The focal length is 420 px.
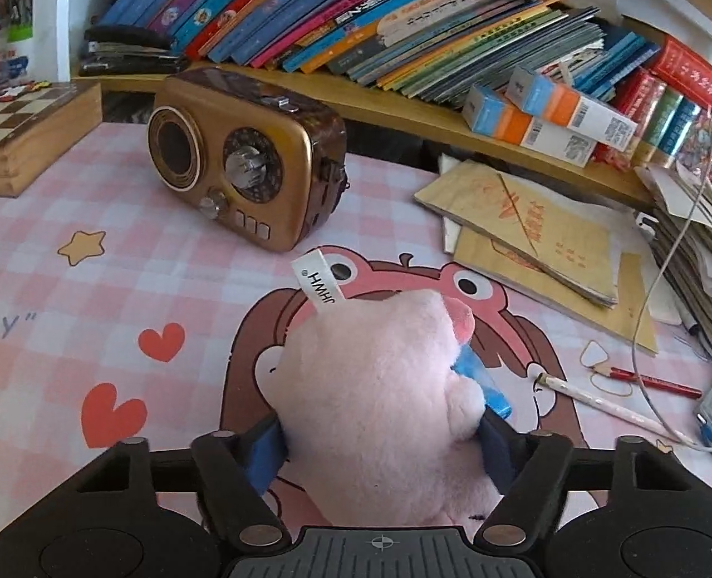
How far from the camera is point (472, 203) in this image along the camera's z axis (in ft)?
1.110

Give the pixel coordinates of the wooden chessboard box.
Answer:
(10, 141)

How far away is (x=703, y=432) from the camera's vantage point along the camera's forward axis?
0.214 meters

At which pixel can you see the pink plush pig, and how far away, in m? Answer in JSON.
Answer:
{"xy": [383, 403], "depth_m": 0.113}

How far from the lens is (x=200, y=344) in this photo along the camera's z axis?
7.84 inches

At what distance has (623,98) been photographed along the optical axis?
0.385m

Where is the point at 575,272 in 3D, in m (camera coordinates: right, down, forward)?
(0.174, -0.015, 0.300)

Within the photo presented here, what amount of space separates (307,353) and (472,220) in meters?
0.235

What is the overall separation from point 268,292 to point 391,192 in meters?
0.156

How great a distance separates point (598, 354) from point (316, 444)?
0.746 ft

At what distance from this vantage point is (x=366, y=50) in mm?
399

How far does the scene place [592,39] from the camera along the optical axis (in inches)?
13.72

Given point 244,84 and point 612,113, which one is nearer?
point 244,84

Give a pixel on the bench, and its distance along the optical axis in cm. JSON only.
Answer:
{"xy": [105, 275], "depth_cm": 21.6}

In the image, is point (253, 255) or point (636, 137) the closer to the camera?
point (253, 255)

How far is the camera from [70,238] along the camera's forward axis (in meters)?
0.230

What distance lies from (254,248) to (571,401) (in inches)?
8.56

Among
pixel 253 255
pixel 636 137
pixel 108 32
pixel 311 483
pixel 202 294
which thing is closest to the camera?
pixel 311 483

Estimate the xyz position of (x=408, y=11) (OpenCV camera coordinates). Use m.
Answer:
(0.048, -0.289, 0.360)

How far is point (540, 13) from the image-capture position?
1.123 feet

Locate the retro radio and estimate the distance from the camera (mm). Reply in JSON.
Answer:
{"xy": [250, 158], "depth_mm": 210}
